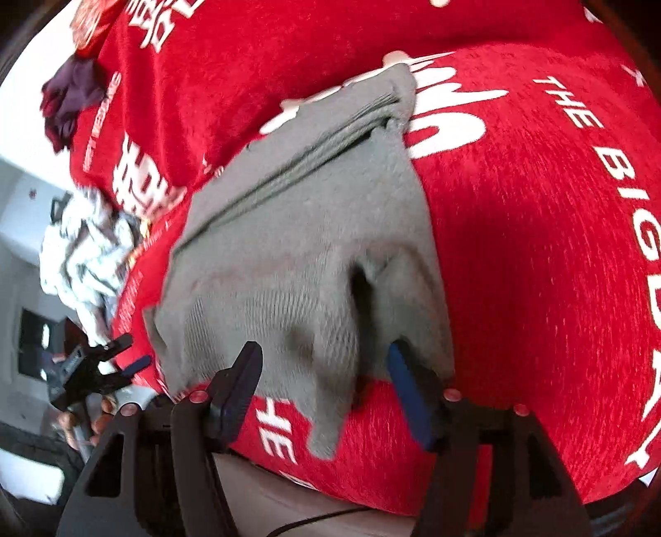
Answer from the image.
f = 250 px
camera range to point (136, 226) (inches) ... 29.0
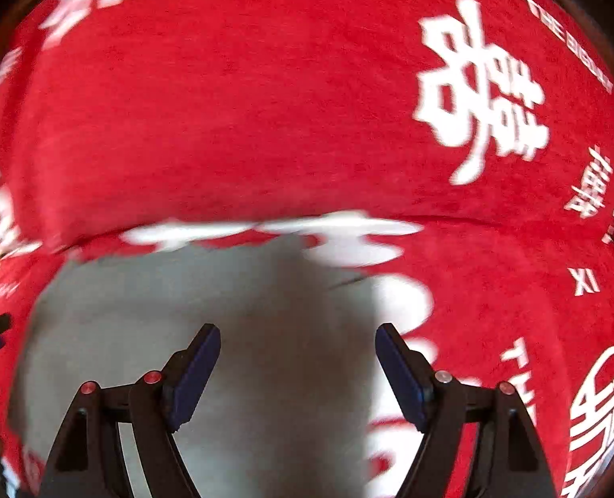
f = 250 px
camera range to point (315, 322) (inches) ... 7.4
